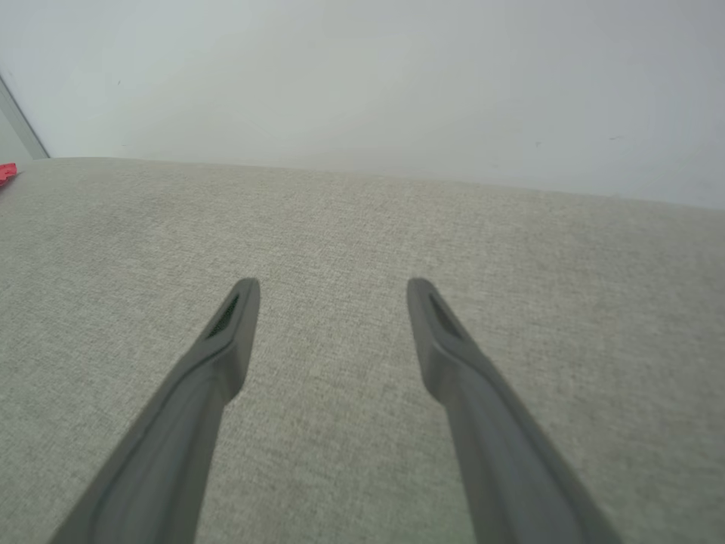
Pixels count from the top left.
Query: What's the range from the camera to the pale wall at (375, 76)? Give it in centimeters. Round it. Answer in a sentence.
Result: The pale wall at (375, 76) has a depth from the camera of 43 cm.
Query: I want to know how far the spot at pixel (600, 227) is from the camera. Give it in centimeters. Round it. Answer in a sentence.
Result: Measured from the camera, the spot at pixel (600, 227) is 23 cm away.
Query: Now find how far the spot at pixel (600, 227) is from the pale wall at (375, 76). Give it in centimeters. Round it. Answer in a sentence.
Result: Measured in 3D, the distance from the pale wall at (375, 76) to the spot at pixel (600, 227) is 31 cm.
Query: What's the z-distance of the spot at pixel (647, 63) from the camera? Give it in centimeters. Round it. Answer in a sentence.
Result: The distance between the camera and the spot at pixel (647, 63) comes out to 34 cm.
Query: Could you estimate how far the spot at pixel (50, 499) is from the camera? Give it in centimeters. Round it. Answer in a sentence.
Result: From where the picture was taken, the spot at pixel (50, 499) is about 12 cm away.
